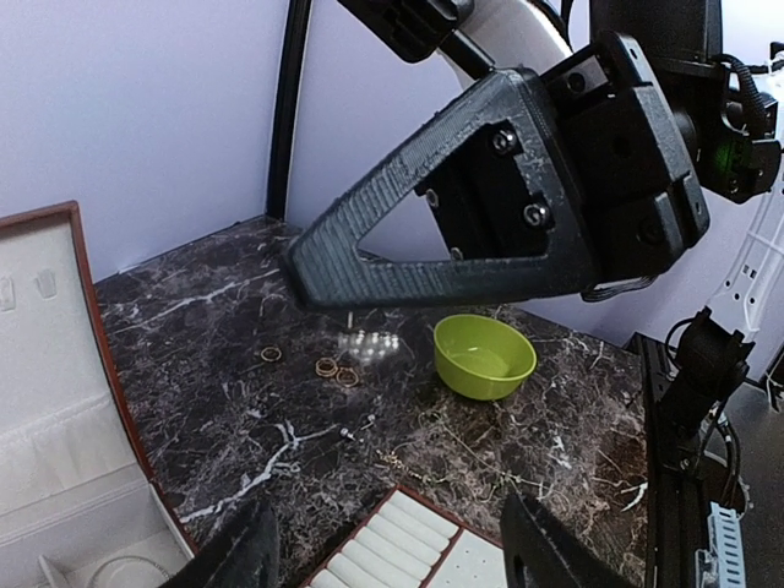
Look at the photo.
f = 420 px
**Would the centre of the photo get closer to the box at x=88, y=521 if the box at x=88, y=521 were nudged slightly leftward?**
no

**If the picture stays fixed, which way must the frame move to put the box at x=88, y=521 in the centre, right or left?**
left

